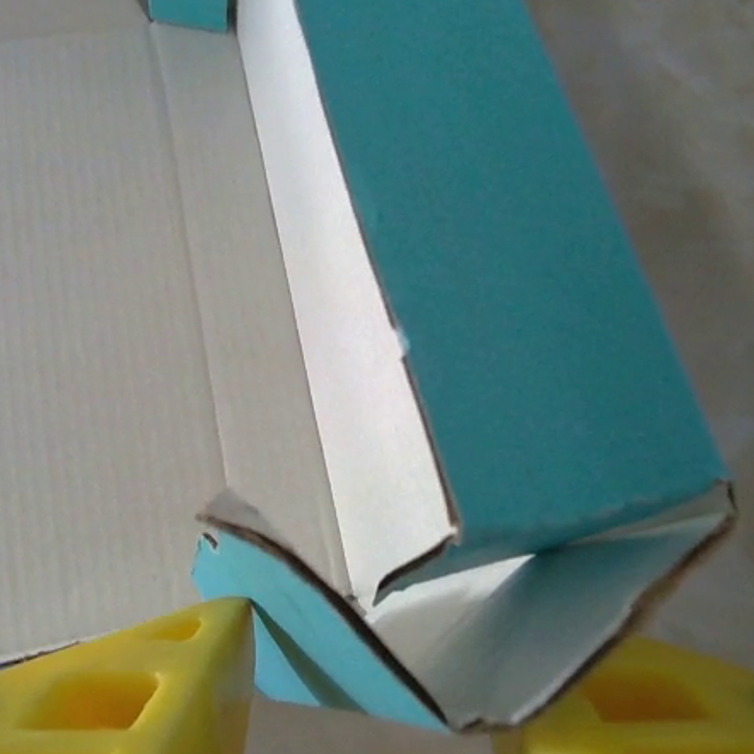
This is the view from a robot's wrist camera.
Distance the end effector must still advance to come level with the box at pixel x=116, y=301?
11.8 centimeters

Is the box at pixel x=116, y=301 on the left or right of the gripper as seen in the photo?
Left

